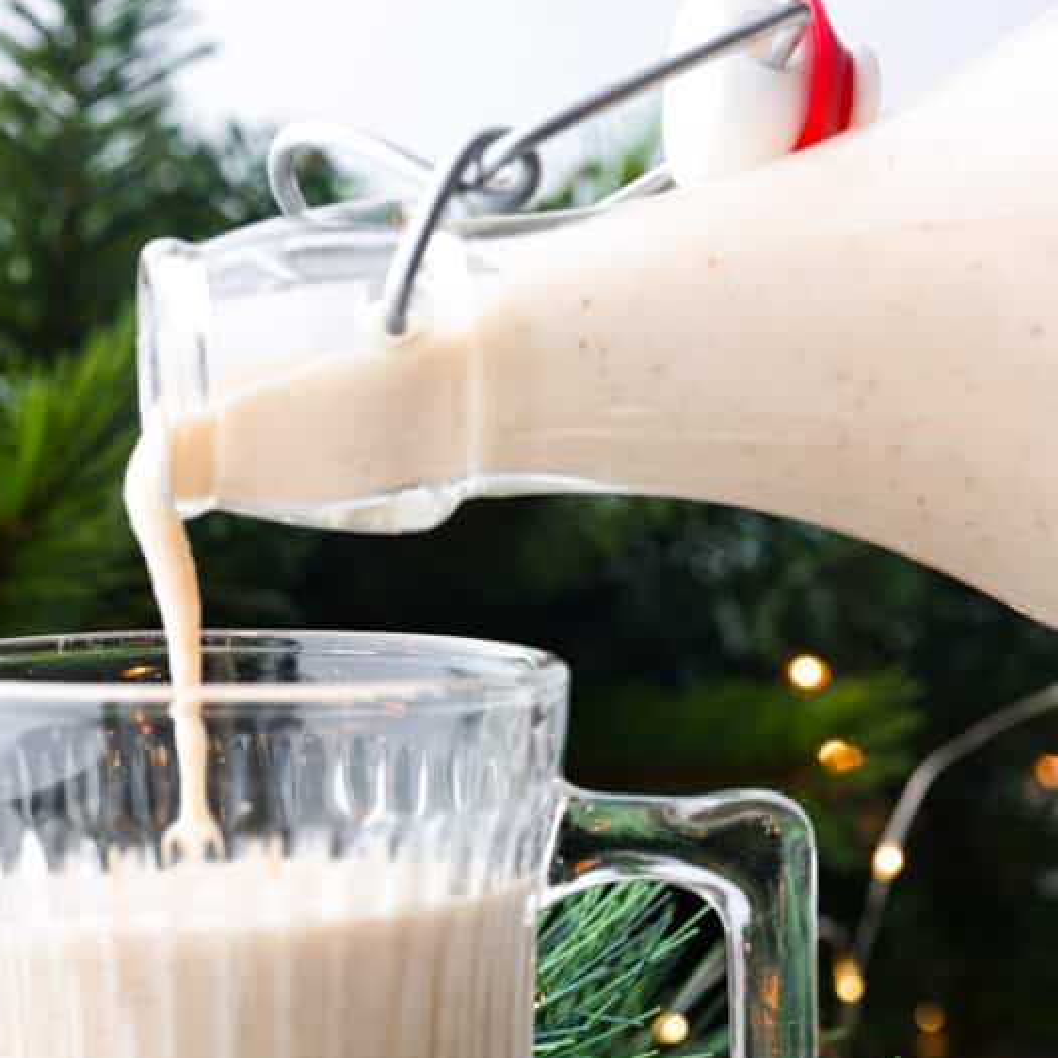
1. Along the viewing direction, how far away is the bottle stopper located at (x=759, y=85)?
Depth: 46.9 cm.
